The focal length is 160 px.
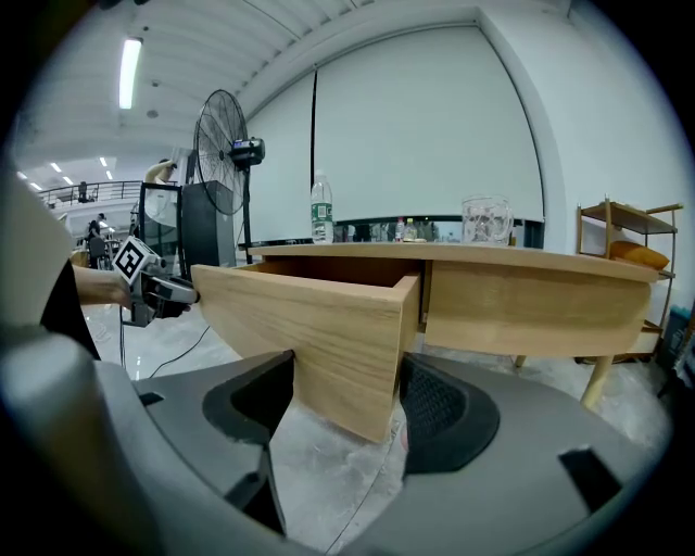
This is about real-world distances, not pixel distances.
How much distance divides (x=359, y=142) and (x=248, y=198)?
93.3cm

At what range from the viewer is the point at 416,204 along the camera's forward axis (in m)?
0.999

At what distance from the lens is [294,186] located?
1.479 meters

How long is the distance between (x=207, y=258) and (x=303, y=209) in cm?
97.0

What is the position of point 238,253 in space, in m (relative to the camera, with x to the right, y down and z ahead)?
(-1.582, -0.309, 2.099)

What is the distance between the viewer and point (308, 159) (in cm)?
134.0

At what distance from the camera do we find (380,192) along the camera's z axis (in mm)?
1101

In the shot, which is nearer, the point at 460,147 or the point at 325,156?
the point at 460,147

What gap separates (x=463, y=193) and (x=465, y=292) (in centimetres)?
103.0

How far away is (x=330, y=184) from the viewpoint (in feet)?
4.214

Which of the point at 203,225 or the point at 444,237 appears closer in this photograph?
the point at 444,237

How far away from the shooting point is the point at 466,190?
824 millimetres

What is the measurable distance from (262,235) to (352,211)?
1275 mm

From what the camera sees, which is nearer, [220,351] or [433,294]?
[433,294]

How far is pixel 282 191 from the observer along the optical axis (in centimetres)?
157.4

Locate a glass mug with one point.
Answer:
(484, 220)

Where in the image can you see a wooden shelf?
[631,218]

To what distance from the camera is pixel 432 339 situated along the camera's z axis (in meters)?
0.200

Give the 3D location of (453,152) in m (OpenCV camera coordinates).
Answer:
(0.673, -0.786, 0.801)
